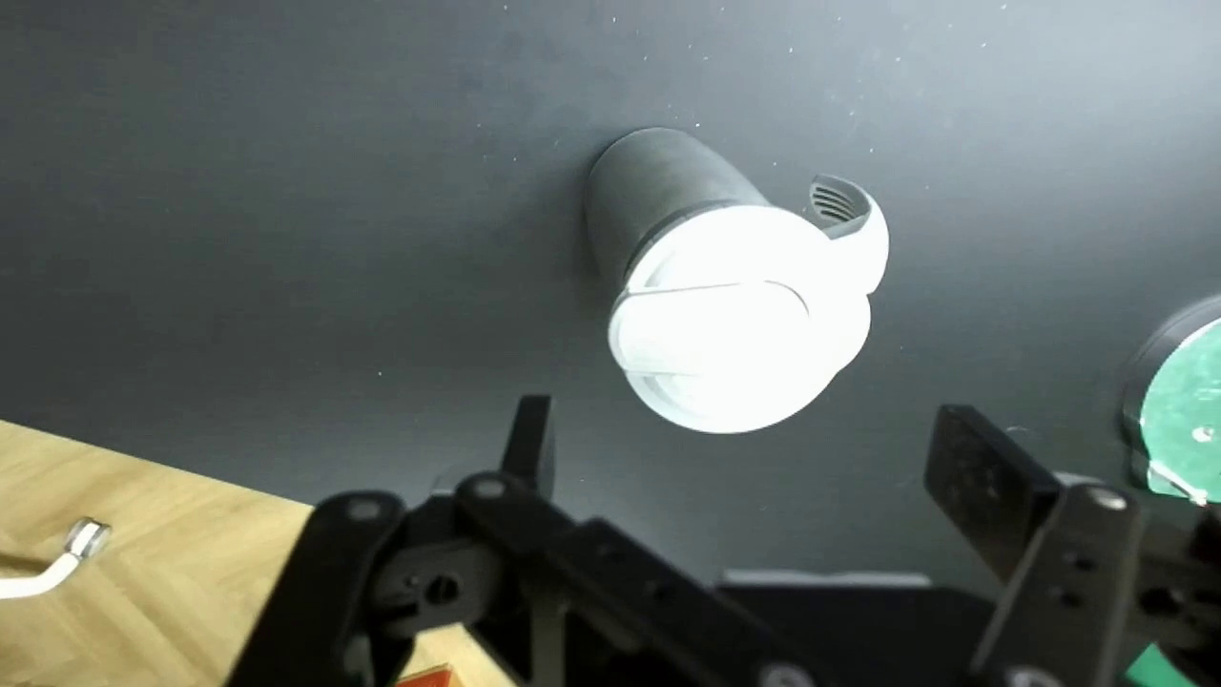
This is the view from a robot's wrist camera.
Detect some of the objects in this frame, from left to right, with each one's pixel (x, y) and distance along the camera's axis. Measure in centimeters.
1. white cable connector: [87, 537], 136.2 cm
2. gray travel mug: [734, 310], 24.3 cm

